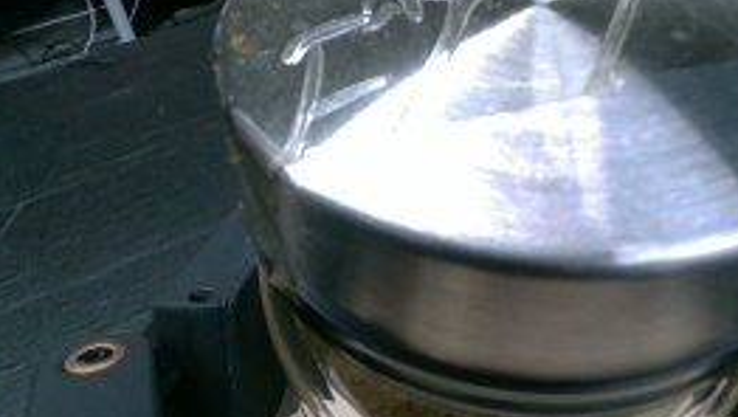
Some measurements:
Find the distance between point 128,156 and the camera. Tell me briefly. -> Point 128,156 appears at a camera distance of 21 centimeters.
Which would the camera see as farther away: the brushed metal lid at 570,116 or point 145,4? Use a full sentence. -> Of the brushed metal lid at 570,116 and point 145,4, the more distant from the viewpoint is point 145,4.
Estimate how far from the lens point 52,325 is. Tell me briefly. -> Point 52,325 has a depth from the camera of 16 centimeters.
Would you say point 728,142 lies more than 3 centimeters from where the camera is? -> Yes.
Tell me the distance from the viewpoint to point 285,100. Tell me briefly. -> Point 285,100 sits 6 centimeters from the camera.
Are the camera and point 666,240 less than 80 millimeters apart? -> Yes.
